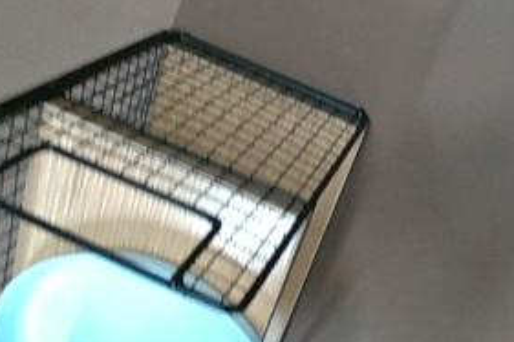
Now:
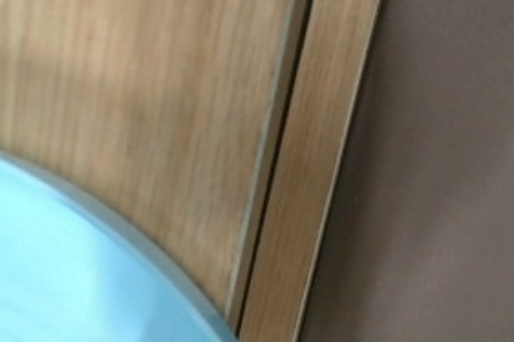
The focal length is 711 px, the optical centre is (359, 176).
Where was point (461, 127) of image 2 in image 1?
[396, 210]
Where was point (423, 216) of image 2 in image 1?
[370, 251]
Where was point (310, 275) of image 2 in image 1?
[303, 276]
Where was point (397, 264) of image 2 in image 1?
[354, 273]
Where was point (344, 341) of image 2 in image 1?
[320, 307]
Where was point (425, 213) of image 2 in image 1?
[372, 250]
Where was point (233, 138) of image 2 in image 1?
[270, 279]
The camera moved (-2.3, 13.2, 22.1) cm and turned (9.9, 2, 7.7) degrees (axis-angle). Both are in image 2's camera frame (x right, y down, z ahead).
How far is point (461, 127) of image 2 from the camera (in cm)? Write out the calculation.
Match in image 1: (396, 210)
Lens distortion: small
With the camera's turn undone = (396, 210) rotated by (-9.9, -2, -7.7) degrees = (384, 331)
Parallax in y = 331 - 127 = 204 px
Pixels from centre = 331 - 176 = 155 px
Depth = (focal length × move down - pixels from centre × move ahead) / parallax = (711 × 13.2 - 155 × 22.1) / 204 = (9385.2 - 3425.5) / 204 = 5959.7 / 204 = 29.2 cm
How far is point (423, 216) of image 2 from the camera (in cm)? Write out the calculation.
Match in image 1: (370, 251)
Lens distortion: small
With the camera's turn undone = (370, 251) rotated by (-9.9, -2, -7.7) degrees = (364, 378)
Parallax in y = 378 - 216 = 162 px
Pixels from centre = 378 - 176 = 202 px
Depth = (focal length × move down - pixels from centre × move ahead) / parallax = (711 × 13.2 - 202 × 22.1) / 162 = (9385.2 - 4464.2) / 162 = 4921 / 162 = 30.4 cm
